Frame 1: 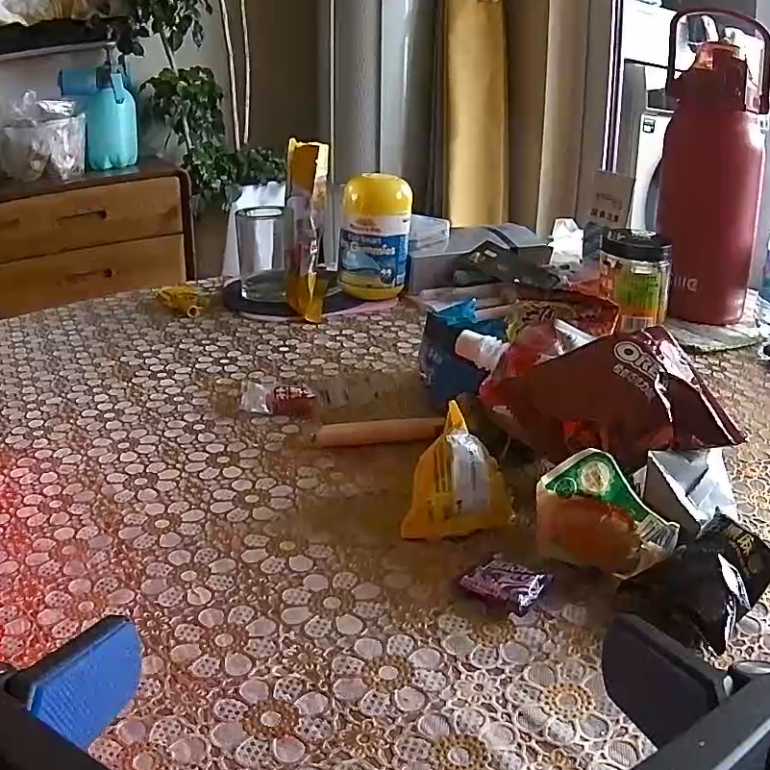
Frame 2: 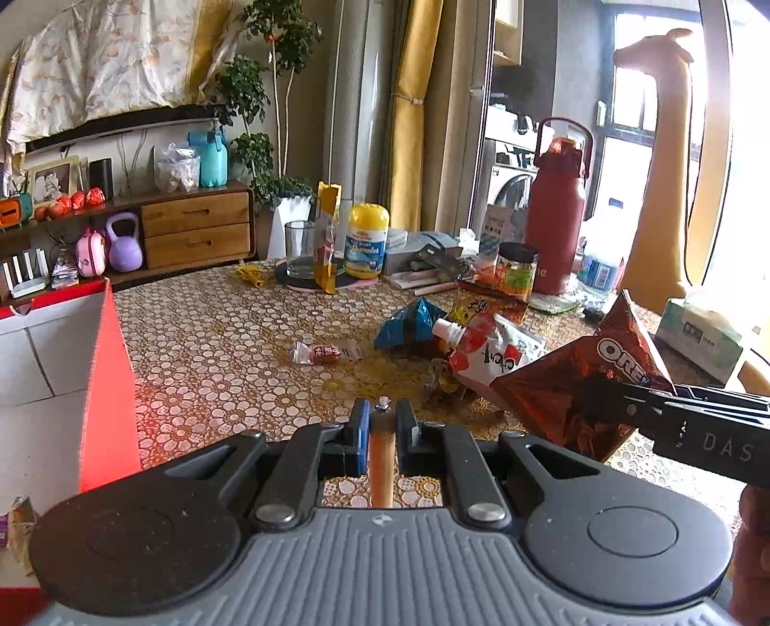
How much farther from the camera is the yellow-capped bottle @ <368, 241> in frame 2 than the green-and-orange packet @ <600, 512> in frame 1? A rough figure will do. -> 23 cm
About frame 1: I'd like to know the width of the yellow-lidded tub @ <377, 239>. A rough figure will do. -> approximately 6 cm
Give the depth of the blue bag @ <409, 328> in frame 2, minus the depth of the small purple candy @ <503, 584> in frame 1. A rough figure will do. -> 8 cm
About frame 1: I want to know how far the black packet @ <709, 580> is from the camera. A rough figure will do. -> approximately 26 cm
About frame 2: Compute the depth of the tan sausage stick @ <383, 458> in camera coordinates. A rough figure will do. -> approximately 13 cm
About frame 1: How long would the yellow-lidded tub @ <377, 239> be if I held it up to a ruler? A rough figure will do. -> approximately 11 cm
